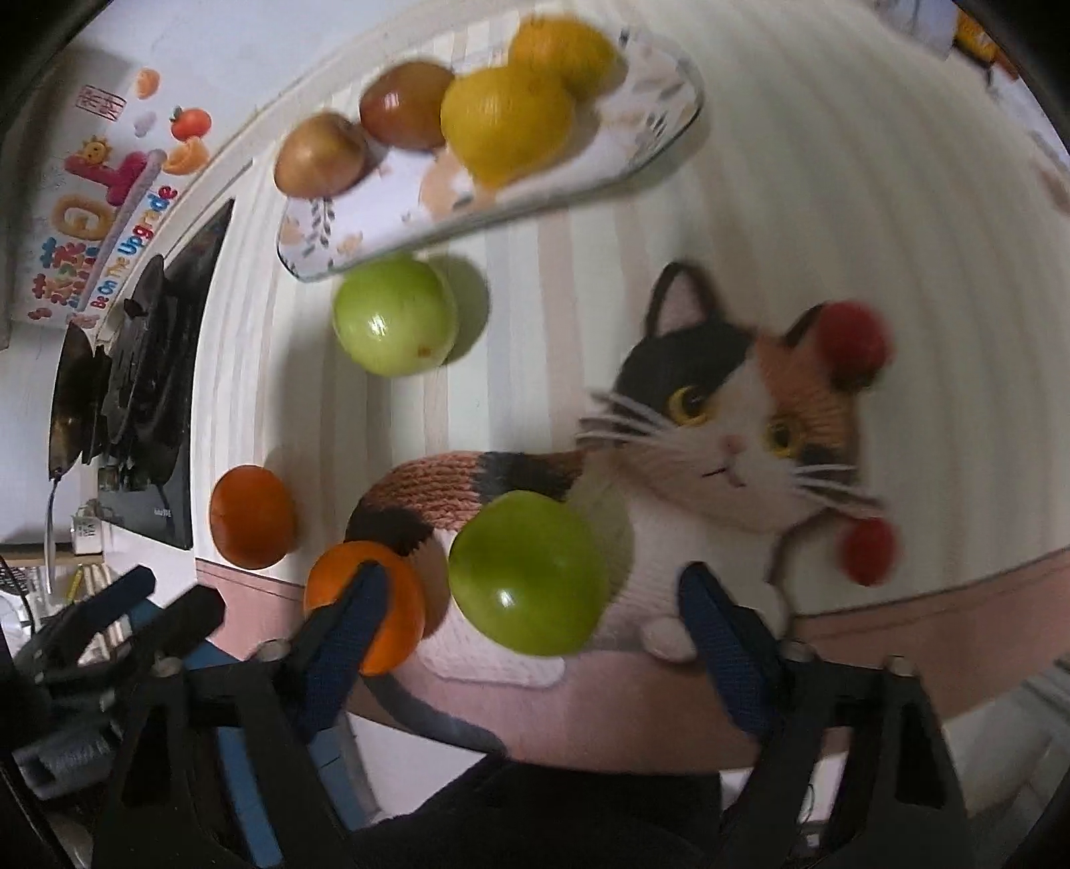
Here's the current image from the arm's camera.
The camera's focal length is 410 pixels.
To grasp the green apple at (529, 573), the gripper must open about 56 millimeters.
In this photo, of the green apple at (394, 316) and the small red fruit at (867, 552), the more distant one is the green apple.
